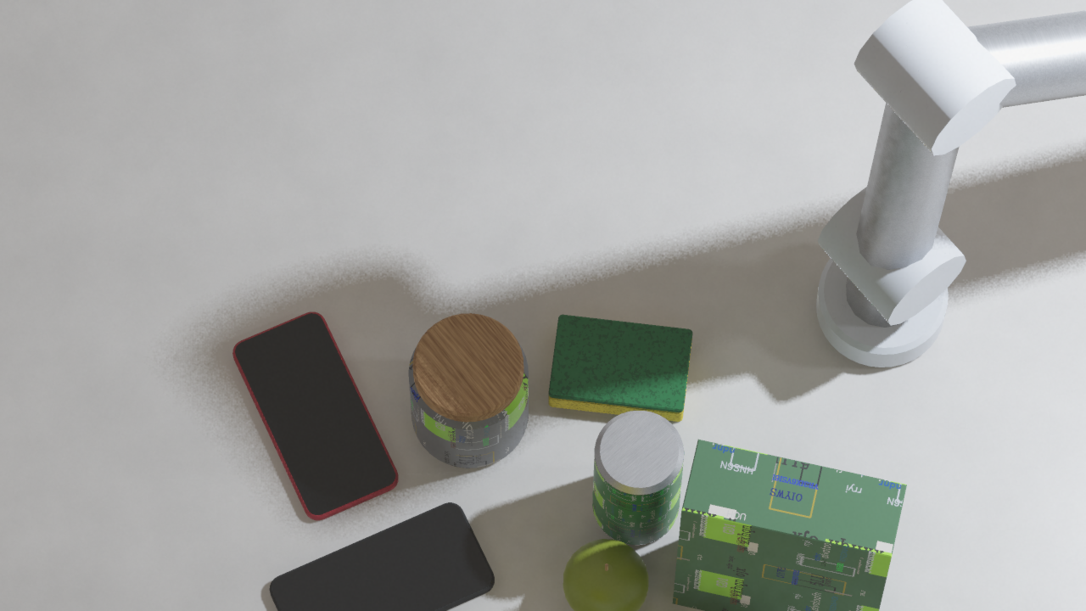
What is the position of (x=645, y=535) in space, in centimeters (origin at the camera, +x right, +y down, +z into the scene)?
(7.7, 17.3, 335.0)

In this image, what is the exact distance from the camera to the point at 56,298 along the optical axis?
344.6 cm

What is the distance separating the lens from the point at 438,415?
3311 mm

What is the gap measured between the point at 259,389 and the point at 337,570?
0.158 m

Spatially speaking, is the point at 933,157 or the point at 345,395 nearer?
the point at 933,157

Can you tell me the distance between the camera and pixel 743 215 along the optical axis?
11.398ft

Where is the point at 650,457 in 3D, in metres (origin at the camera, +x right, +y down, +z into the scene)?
(0.079, 0.112, 3.269)

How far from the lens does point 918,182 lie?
10.350 feet

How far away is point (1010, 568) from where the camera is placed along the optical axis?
11.044 ft

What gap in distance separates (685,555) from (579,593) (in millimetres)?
103

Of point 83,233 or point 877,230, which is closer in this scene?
point 877,230

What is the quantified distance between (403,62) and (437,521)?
0.388 m

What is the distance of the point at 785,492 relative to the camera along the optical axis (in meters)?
3.164

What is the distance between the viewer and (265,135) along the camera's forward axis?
3.498 meters

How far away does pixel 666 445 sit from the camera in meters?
3.273

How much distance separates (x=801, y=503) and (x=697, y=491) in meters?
0.074
